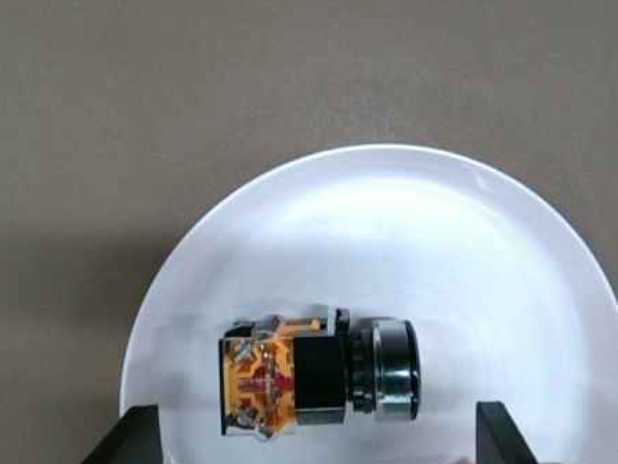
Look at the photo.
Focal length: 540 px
<question>distance from camera to the orange switch at column 318, row 377? No need to be exact. Write numbers in words.</question>
<answer>eighteen centimetres</answer>
<question>What is the distance between the camera and pixel column 111, row 60? No need to be exact. Write numbers in words.</question>
<answer>twenty centimetres</answer>
<question>Tell me how far into the scene pixel column 371, row 307 sits, measured from the camera. No need to be exact. Write numbers in words.</question>
<answer>twenty centimetres</answer>
<question>Give the 3D distance separating pixel column 7, row 406 and the orange switch at column 318, row 377. No need to be exact. Write numbers in words.</question>
<answer>twelve centimetres</answer>
<question>Tell me the distance between the camera and pixel column 7, row 406. No need to be exact. Write numbers in words.</question>
<answer>twenty-one centimetres</answer>
<question>Pixel column 342, row 29 and pixel column 100, row 82: distance? No need to be exact. Write numbers in words.</question>
<answer>nine centimetres</answer>
<question>10 centimetres: is pixel column 259, row 260 farther than that from the camera? Yes or no?</question>
<answer>yes</answer>
<question>If you measured straight from pixel column 447, row 294 to pixel column 371, row 307 with a ruler, what would you get? No need to be exact. Write numbers in words.</question>
<answer>three centimetres</answer>
